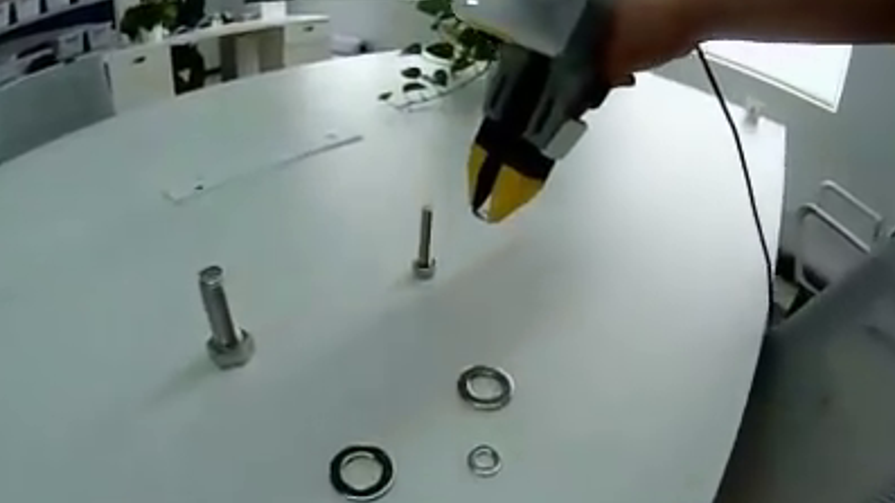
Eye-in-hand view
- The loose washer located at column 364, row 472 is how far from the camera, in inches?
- 9.6 in
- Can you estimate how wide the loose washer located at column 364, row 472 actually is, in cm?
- 3.4 cm
